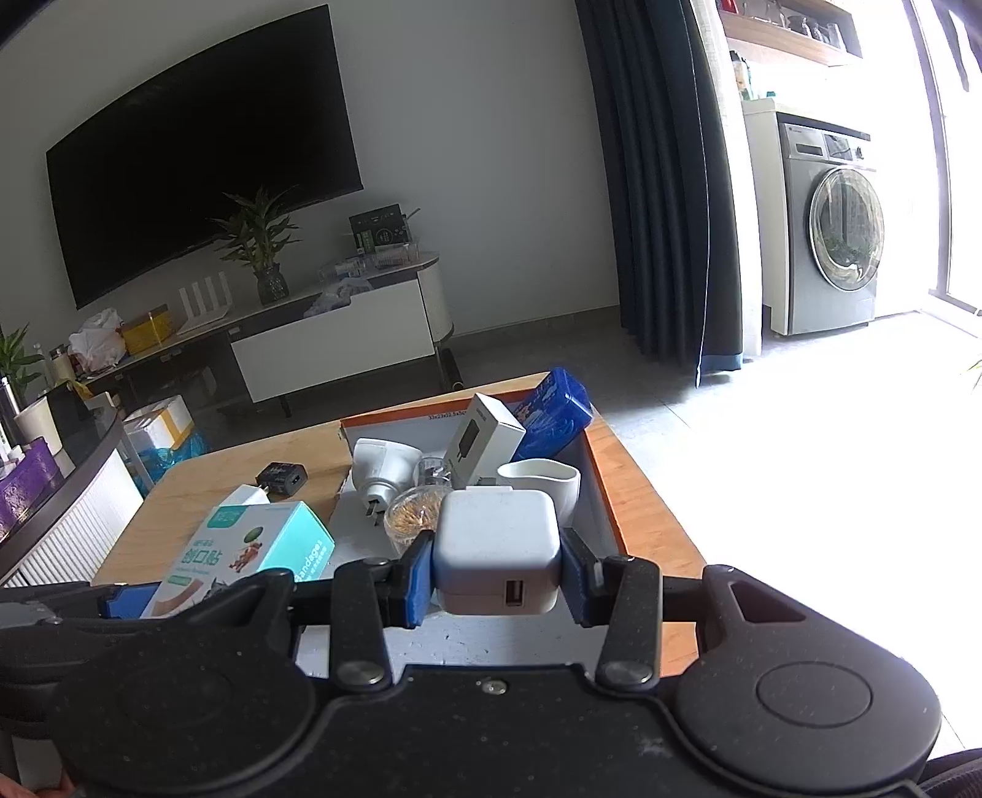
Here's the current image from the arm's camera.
<question>Is the white charger @ 498,547's width under 1 cm? Write 1 for yes and 0 for no.</question>
<answer>0</answer>
<question>Tell me how far into the scene the white charger @ 498,547 sits, measured from the camera. In cm, please.</question>
<answer>11.6 cm</answer>
